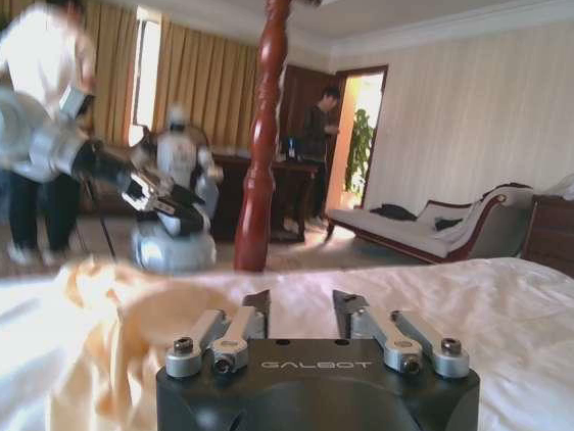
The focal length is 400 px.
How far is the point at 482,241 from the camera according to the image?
301.0cm

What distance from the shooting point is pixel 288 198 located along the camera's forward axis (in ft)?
13.294

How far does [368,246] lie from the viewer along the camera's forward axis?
440.1 centimetres

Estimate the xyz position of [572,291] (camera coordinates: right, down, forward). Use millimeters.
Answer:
(911, 243, 1275)

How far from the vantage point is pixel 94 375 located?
18.13 inches

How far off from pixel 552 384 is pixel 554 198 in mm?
2623

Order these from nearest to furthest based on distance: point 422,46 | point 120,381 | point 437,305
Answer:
point 120,381, point 437,305, point 422,46

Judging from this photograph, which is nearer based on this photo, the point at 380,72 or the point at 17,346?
the point at 17,346

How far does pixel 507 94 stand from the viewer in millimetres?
3536

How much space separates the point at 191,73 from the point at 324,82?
1744 mm

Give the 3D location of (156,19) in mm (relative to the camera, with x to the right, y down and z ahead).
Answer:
(-1573, -2366, 4763)

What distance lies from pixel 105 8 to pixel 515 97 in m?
4.357

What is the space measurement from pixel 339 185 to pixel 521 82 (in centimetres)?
273.0

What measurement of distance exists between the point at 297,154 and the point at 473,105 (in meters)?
1.739

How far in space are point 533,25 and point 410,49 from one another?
4.275ft

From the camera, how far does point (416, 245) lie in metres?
3.400

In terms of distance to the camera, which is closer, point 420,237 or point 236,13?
point 420,237

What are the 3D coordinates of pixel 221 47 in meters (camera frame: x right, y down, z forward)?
(-0.868, -2.216, 5.221)

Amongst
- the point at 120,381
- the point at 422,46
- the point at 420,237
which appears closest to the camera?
the point at 120,381

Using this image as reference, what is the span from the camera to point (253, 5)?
4396 millimetres

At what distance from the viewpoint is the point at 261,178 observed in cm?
111.0

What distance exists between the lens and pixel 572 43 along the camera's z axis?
312.4cm

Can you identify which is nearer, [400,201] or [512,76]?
[512,76]
